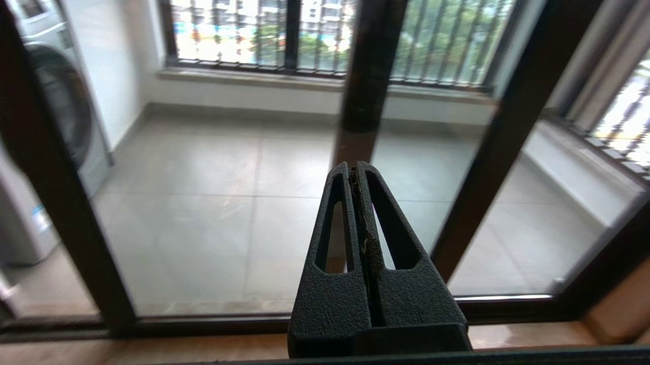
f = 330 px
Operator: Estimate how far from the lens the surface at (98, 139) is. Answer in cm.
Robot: 64.5 cm
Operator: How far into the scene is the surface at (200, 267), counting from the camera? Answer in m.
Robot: 0.945 m
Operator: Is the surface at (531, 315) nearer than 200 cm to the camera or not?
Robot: yes
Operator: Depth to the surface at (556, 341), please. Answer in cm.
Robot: 120.0 cm
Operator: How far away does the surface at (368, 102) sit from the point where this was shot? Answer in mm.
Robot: 628 mm
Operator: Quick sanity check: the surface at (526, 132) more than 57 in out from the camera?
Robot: no
